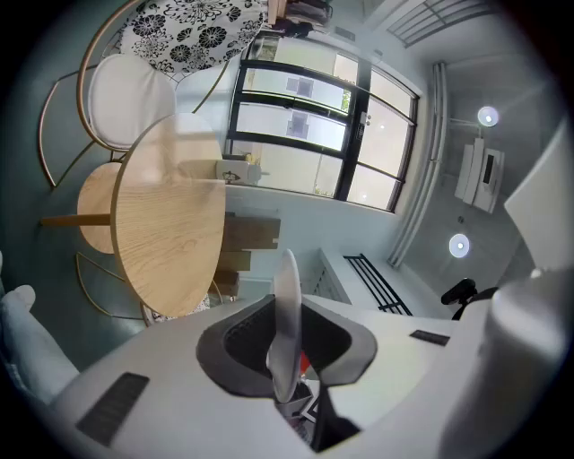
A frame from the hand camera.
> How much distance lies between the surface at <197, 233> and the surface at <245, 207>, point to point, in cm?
About 216.3cm.
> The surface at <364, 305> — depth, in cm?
About 173.8cm.
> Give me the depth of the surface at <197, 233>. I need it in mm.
About 369mm.
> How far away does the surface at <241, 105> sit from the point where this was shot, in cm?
About 190.8cm.
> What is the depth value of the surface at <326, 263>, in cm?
About 265.6cm.
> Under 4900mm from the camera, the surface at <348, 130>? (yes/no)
Yes.
